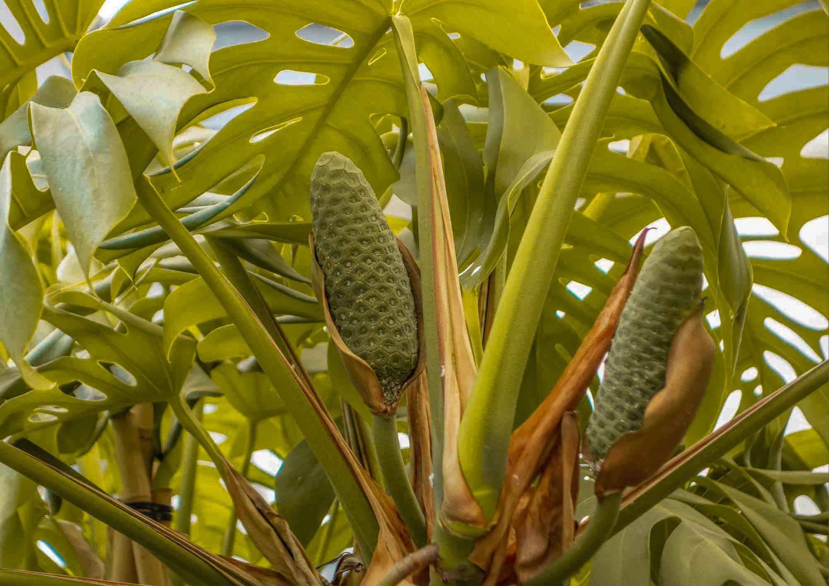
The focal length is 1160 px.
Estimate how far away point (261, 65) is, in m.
1.14
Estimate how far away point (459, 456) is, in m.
0.81
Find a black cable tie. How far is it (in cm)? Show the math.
Pixel: (151, 509)
Opposite edges: (123, 503), (171, 514)
Size in pixels = √((171 − 123)² + (514 − 503)²) = 49 px
True size ≈ 5.9 cm
Distance from the camera = focal length × true size / size in pixels = 1160 × 5.9 / 49 = 139.7 cm
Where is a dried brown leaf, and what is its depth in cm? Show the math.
Pixel: (551, 415)
Opposite edges: (476, 564), (643, 231)
Size in pixels = √((643 − 476)² + (564 − 231)²) = 373 px
True size ≈ 27.3 cm
Distance from the camera = focal length × true size / size in pixels = 1160 × 27.3 / 373 = 84.9 cm
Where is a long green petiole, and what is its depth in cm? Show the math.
Pixel: (272, 370)
Opposite edges: (146, 181), (374, 546)
Size in pixels = √((374 − 146)² + (546 − 181)²) = 430 px
True size ≈ 34.9 cm
Distance from the camera = focal length × true size / size in pixels = 1160 × 34.9 / 430 = 94.1 cm
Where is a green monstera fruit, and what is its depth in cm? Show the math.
Pixel: (363, 272)
Opposite edges: (326, 152), (395, 401)
Size in pixels = √((395 − 326)² + (401 − 152)²) = 258 px
True size ≈ 20.3 cm
Distance from the camera = focal length × true size / size in pixels = 1160 × 20.3 / 258 = 91.3 cm
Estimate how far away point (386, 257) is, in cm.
91.5
